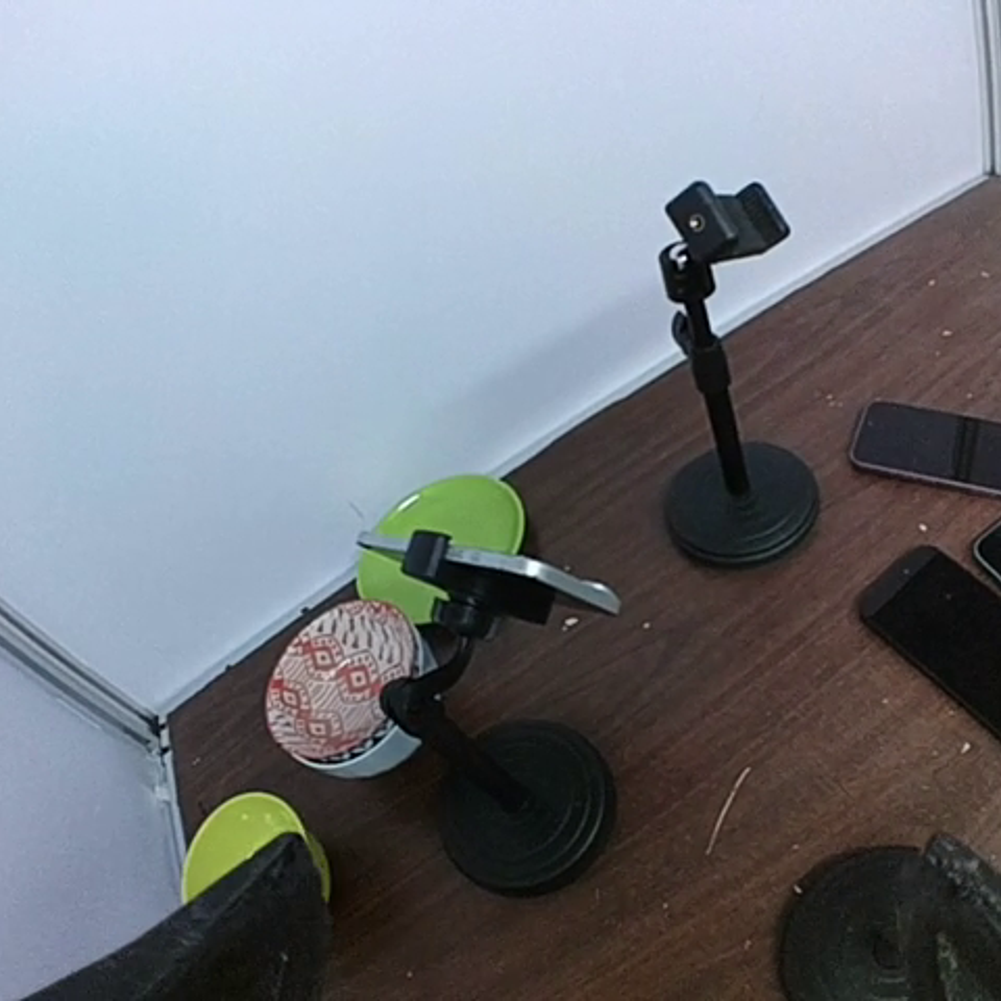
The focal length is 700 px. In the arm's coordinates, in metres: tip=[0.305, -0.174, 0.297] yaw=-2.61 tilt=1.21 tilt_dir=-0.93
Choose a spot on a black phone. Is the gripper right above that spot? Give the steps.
Black phone: pixel (960, 635)
Spot straight below the gripper: below the picture
Error right in the picture ≈ 0.136 m
Error up in the picture ≈ 0.192 m
Picture right, in the arm's axes = (cos(yaw), sin(yaw)) = (cos(-2.61), sin(-2.61)) = (-0.862, -0.507)
Picture up, in the arm's axes = (-sin(yaw), cos(yaw)) = (0.507, -0.862)
Move = error right * picture right + error up * picture up = 0.136 * (-0.862, -0.507) + 0.192 * (0.507, -0.862) = (-0.020, -0.234) m
Goal = tip + move = (0.305, -0.174) + (-0.020, -0.234) = (0.285, -0.408) m
Distance to move = sqrt((-0.020)^2 + (-0.234)^2) = 0.235 m
Lined up (within 0.02 m)? 0.235 >= 0.02, so no
